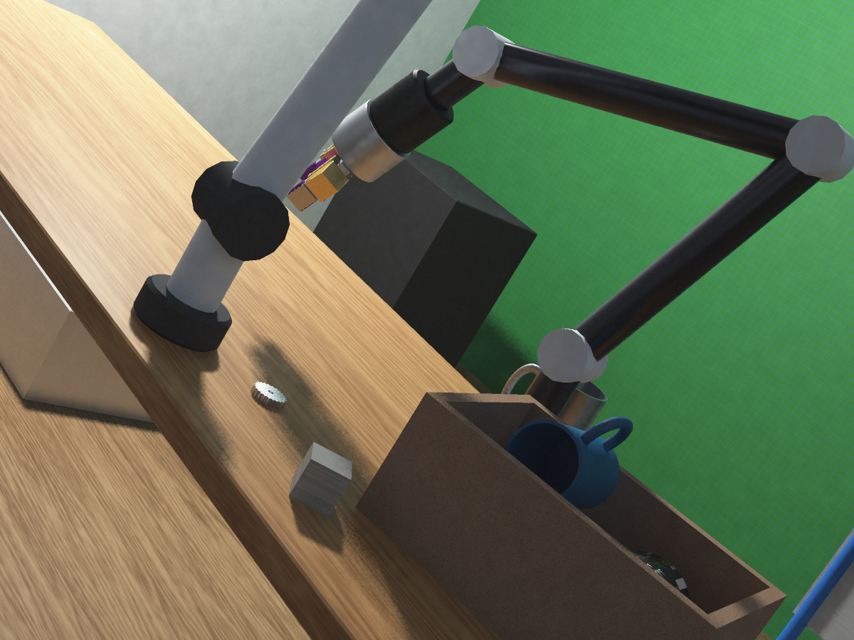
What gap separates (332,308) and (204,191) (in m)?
0.424

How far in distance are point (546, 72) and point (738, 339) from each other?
128.08 inches

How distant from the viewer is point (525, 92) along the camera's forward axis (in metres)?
5.129

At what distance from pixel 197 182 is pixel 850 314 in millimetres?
3349

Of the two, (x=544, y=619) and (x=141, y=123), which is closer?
(x=544, y=619)

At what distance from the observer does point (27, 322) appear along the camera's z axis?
291.6cm

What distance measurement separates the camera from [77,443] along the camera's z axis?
282.2 centimetres

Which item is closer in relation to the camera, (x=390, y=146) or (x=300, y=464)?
(x=300, y=464)

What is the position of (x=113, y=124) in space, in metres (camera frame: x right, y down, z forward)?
(-0.443, -0.276, 1.849)

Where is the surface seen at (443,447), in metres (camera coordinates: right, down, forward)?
(0.014, 0.105, 1.075)

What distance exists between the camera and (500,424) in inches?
47.72

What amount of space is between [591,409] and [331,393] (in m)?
0.292

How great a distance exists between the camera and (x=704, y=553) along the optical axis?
115.1 cm

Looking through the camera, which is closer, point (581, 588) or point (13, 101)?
point (581, 588)

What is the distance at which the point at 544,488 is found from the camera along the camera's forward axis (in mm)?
1029

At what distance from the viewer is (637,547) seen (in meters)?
1.182

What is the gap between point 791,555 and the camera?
164.72 inches

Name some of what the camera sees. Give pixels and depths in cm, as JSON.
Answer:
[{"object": "gear", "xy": [268, 395], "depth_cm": 121.5}]
